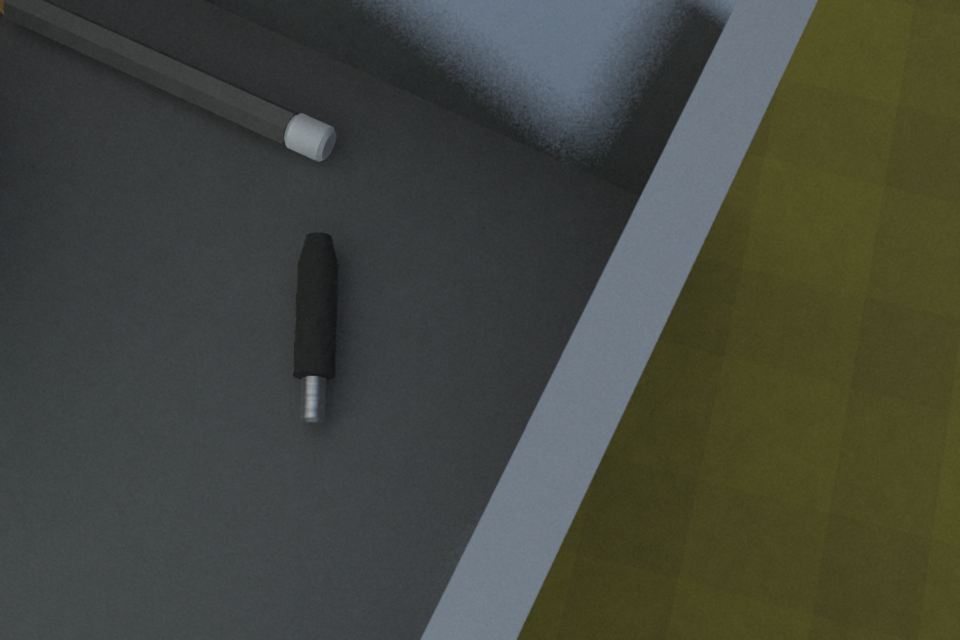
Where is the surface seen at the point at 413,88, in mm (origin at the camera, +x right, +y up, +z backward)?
(-16, 56, -282)

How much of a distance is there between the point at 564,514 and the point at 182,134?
180mm

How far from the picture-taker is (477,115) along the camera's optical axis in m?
0.278

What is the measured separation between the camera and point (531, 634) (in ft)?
0.814

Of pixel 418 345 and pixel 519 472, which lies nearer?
pixel 519 472

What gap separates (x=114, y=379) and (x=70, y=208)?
0.044 metres

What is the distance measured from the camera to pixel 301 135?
0.272m

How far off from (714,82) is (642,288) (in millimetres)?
31

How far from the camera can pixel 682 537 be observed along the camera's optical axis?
0.836 feet

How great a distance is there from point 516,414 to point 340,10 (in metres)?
0.100

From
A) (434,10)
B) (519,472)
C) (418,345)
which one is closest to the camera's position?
(519,472)

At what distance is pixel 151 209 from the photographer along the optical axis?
0.901ft

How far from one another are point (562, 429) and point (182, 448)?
0.462 ft

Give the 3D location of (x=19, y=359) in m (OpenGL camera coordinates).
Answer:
(-0.105, -0.009, -0.263)

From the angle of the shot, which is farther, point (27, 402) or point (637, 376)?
point (27, 402)

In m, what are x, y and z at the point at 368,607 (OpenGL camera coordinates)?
(-0.024, -0.061, -0.247)

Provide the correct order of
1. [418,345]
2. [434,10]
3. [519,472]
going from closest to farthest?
[519,472] → [434,10] → [418,345]

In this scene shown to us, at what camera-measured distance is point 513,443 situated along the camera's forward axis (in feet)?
0.846

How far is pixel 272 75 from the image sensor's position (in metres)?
0.286

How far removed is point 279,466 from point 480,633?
5.18 inches

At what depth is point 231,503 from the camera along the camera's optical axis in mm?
253

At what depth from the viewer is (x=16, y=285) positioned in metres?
0.269
